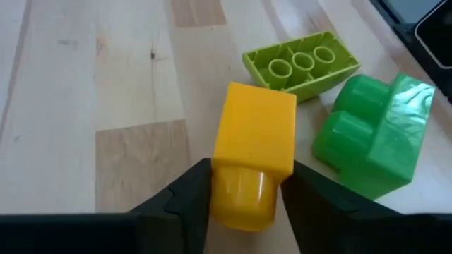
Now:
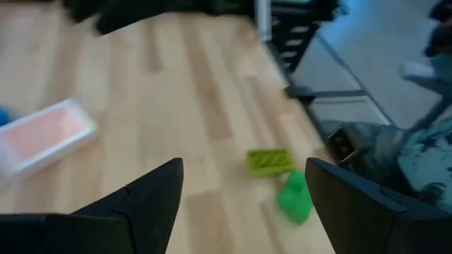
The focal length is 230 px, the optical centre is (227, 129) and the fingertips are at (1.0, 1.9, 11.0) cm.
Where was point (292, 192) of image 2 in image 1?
[353, 121]
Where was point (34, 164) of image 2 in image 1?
out of view
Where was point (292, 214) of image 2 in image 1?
[351, 172]
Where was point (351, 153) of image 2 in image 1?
out of view
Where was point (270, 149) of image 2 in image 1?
[298, 38]
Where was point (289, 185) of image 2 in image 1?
[345, 108]
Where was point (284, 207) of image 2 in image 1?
[326, 157]
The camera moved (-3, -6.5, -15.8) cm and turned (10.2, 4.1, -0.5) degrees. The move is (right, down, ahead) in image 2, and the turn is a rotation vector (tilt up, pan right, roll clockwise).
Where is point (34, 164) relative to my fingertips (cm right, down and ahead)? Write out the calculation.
Same point in image 1: out of view, so can't triangulate
Estimated depth ≈ 24.9 cm
Right of the camera ≈ -21.3 cm
Down from the camera ≈ 3.9 cm
From the fingertips = (right, down, depth) - fingertips = (-21.3, 3.9, 24.9) - (1.0, 1.9, 11.0) = (-22.3, 2.0, 13.9) cm
Would the fingertips close on that exact spot? no
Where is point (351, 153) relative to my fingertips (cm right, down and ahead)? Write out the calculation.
Same point in image 1: out of view, so can't triangulate
Estimated depth ≈ 32.0 cm
Right of the camera ≈ 17.4 cm
Down from the camera ≈ 3.4 cm
From the fingertips = (right, down, depth) - fingertips = (17.4, 3.4, 32.0) - (1.0, 1.9, 11.0) = (16.4, 1.5, 21.0) cm
Would the fingertips close on that exact spot? no
